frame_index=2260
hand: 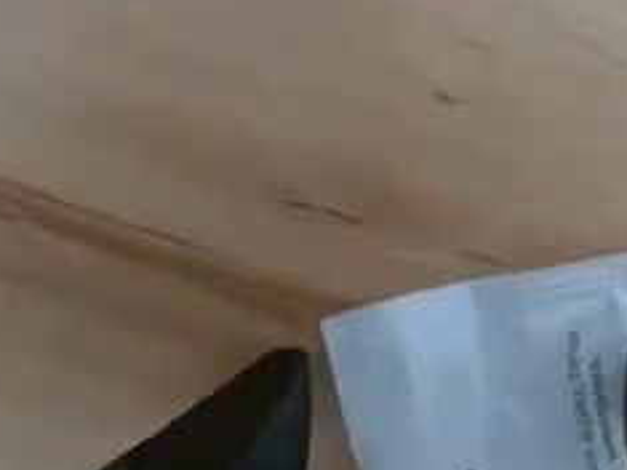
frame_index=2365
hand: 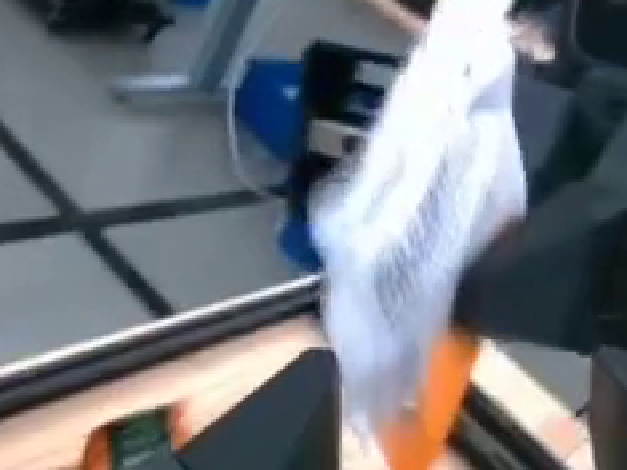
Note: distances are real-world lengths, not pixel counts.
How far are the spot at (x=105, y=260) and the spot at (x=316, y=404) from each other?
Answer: 213.0 centimetres or so.
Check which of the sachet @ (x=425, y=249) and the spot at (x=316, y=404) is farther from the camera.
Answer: It would be the sachet @ (x=425, y=249).
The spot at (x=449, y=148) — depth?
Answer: I'd say 12.8 centimetres.
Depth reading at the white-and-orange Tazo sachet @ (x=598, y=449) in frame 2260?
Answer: Its depth is about 10.2 centimetres.
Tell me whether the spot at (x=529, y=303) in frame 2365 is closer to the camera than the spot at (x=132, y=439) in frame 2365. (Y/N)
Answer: Y.
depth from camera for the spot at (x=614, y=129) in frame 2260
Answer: Roughly 9.9 centimetres from the viewpoint.
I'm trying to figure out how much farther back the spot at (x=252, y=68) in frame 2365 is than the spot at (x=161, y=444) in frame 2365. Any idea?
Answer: The spot at (x=252, y=68) in frame 2365 is 260.6 centimetres farther back.
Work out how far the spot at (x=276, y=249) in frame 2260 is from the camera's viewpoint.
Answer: It's about 10.0 centimetres away.
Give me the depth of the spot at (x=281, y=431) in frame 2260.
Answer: I'd estimate 8.9 centimetres.
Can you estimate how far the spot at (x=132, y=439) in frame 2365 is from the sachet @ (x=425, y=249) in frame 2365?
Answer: ~39.5 centimetres
